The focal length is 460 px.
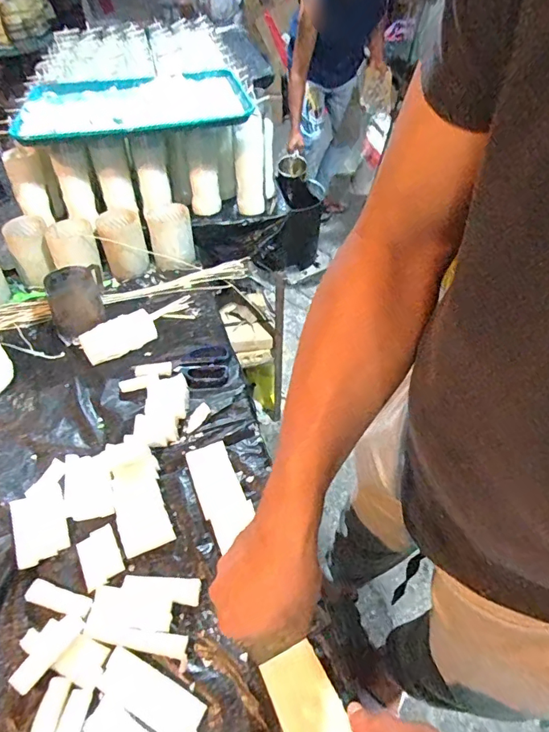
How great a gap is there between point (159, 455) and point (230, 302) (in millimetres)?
815

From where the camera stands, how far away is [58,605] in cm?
52.0

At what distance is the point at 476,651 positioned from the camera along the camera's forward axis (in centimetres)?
46.9

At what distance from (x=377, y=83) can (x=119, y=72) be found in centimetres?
115.0

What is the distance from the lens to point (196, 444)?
26.56 inches

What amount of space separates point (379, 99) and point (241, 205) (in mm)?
1397

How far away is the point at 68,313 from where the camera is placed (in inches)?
30.69

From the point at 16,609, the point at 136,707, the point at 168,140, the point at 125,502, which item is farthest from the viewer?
the point at 168,140

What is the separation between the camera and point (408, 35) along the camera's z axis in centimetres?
229.3

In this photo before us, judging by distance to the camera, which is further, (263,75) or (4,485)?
(263,75)

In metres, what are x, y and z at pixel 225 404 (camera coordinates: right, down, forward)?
(-0.079, 0.062, 0.728)

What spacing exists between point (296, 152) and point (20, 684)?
6.515 ft

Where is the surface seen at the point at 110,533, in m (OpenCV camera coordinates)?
(-0.212, 0.216, 0.580)

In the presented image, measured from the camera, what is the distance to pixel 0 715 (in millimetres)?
447

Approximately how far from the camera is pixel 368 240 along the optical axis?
338mm

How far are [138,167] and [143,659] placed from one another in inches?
36.14

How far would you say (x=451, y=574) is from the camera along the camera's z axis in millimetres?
452

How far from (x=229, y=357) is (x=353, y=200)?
222.7 cm

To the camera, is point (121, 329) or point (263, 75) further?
point (263, 75)

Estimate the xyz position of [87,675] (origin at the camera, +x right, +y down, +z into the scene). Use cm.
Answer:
(-19.6, 32.5, 47.1)

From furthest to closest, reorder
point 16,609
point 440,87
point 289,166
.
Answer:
point 289,166 → point 16,609 → point 440,87

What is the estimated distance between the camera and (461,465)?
12.08 inches

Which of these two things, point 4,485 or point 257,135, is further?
point 257,135
